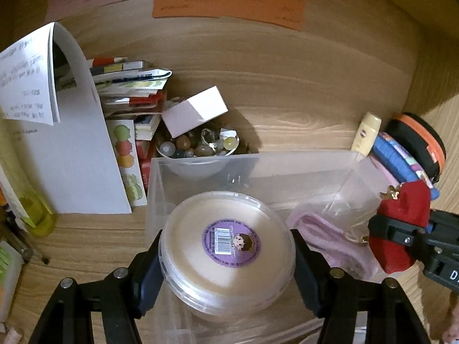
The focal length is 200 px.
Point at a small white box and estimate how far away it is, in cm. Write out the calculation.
Location: (196, 111)
Edges: (165, 126), (222, 98)
Size in the image = √((222 - 165)² + (126 - 98)²) = 64 px
Actual size ≈ 7.1 cm
Distance from the camera = focal length · actual size / size in the image = 200 · 7.1 / 64 = 22.2 cm
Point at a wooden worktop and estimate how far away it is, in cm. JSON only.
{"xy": [295, 99], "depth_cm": 29.9}
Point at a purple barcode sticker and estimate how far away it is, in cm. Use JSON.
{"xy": [227, 248], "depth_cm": 9.1}
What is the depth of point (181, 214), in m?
0.10
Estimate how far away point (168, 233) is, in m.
0.09
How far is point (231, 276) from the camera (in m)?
0.08
